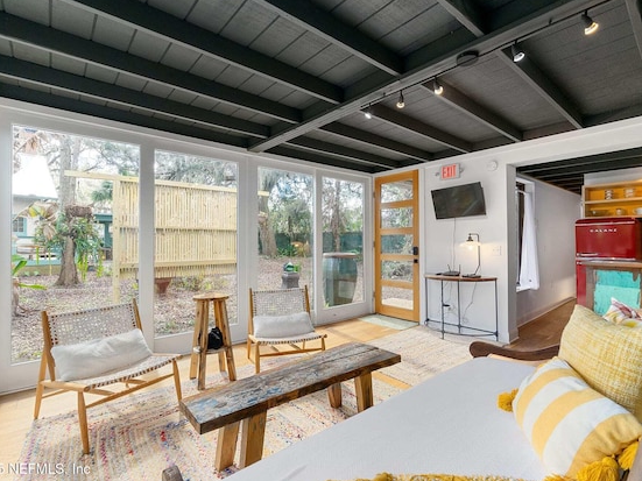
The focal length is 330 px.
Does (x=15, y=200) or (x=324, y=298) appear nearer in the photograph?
(x=15, y=200)

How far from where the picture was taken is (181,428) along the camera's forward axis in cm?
217

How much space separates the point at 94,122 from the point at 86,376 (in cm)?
226

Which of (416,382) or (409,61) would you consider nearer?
(409,61)

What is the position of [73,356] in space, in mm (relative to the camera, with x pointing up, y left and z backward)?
(-768, 1622, -2215)

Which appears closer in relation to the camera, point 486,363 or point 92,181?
point 486,363

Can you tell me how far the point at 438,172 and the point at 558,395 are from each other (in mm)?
3923

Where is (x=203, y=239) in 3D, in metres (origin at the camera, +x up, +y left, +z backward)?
(0.01, 1.34, -3.81)

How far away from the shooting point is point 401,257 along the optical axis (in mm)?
5062

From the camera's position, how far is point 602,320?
124 cm

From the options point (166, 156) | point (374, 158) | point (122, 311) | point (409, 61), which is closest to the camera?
point (409, 61)

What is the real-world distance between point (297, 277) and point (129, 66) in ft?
10.1

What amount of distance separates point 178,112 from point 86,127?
0.88 m

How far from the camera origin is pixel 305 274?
477cm

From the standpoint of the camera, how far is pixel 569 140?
336 cm

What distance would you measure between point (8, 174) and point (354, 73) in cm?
295

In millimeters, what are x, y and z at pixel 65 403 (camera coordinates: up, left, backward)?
(-1250, 1949, -2575)

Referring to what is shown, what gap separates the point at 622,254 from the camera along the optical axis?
4211 mm

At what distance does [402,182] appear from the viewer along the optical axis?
5.07m

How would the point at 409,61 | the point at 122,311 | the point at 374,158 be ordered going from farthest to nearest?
the point at 374,158 > the point at 122,311 > the point at 409,61

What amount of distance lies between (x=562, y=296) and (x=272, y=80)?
257 inches

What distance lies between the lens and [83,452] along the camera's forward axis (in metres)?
1.93

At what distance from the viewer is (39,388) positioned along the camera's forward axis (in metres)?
2.27
